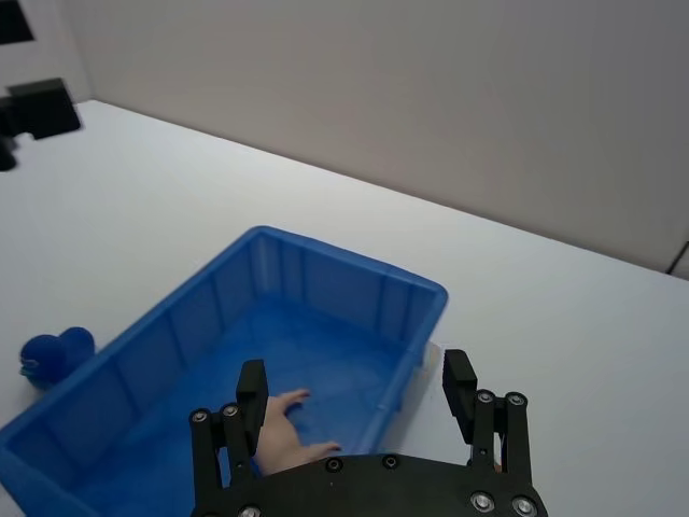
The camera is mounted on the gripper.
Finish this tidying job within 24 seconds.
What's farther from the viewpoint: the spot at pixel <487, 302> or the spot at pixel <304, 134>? The spot at pixel <304, 134>.
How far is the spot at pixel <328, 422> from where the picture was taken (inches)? Somewhere near 12.1 inches.
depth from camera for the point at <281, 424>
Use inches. Somewhere near 10.6 inches.
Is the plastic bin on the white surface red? No, it's blue.
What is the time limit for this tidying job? The time limit is 24 seconds.
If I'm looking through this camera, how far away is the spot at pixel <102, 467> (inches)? It's about 10.8 inches away.
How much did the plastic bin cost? Can't tell from the photo.
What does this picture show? A black gripper is over a blue plastic bin holding a pinkish-tan object, with a small blue toy-like object beside the bin on a white surface.
